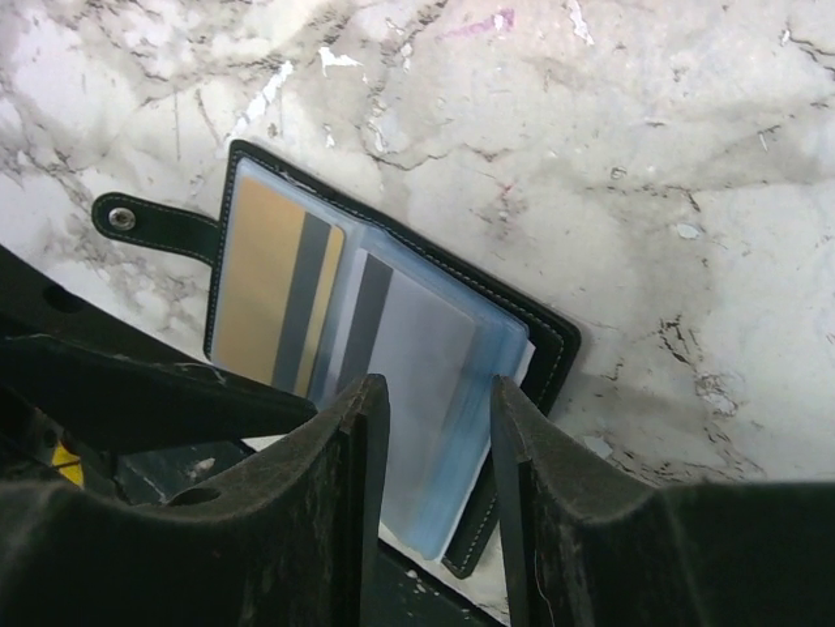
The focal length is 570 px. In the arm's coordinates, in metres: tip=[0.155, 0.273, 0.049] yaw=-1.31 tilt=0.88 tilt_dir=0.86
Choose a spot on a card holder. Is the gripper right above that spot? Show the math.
Card holder: at (345, 231)
Spot straight below the gripper: (483, 368)
Error right in the image ≈ -0.057 m
Error up in the image ≈ 0.040 m
Image right, in the arm's axes = (cos(yaw), sin(yaw)) = (cos(-1.31), sin(-1.31)) = (0.258, -0.966)
Image up, in the arm's axes = (-sin(yaw), cos(yaw)) = (0.966, 0.258)
Move = error right · image right + error up · image up = -0.057 · (0.258, -0.966) + 0.040 · (0.966, 0.258) = (0.024, 0.065) m
Goal = tip + move = (0.155, 0.273) + (0.024, 0.065) = (0.179, 0.338) m
Length of the move = √(0.024² + 0.065²) = 0.069 m
Lined up (within 0.02 m)? 0.069 ≥ 0.02, so no
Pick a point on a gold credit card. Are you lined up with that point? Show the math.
Gold credit card: at (282, 247)
Spot straight below the gripper: (483, 368)
Error right in the image ≈ -0.091 m
Error up in the image ≈ 0.034 m
Image right, in the arm's axes = (cos(yaw), sin(yaw)) = (cos(-1.31), sin(-1.31)) = (0.258, -0.966)
Image up, in the arm's axes = (-sin(yaw), cos(yaw)) = (0.966, 0.258)
Move = error right · image right + error up · image up = -0.091 · (0.258, -0.966) + 0.034 · (0.966, 0.258) = (0.009, 0.097) m
Goal = tip + move = (0.155, 0.273) + (0.009, 0.097) = (0.164, 0.370) m
Length of the move = √(0.009² + 0.097²) = 0.097 m
Lined up (within 0.02 m)? 0.097 ≥ 0.02, so no
